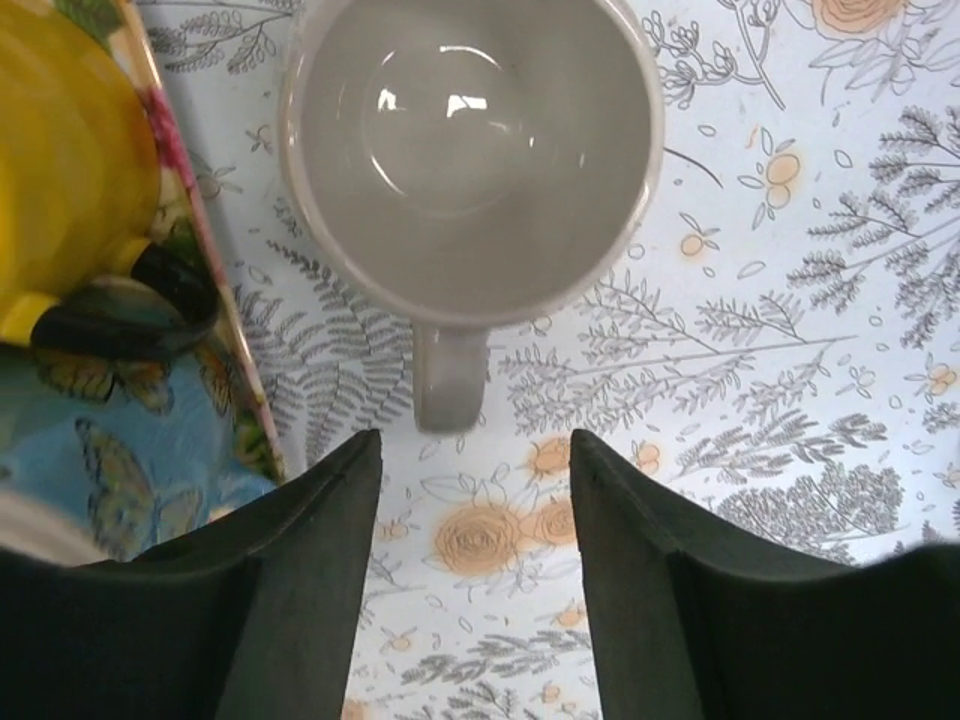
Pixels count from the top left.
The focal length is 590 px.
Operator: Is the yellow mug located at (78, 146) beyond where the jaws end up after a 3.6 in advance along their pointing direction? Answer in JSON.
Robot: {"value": false}
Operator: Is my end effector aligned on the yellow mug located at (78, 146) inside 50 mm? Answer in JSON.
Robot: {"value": false}
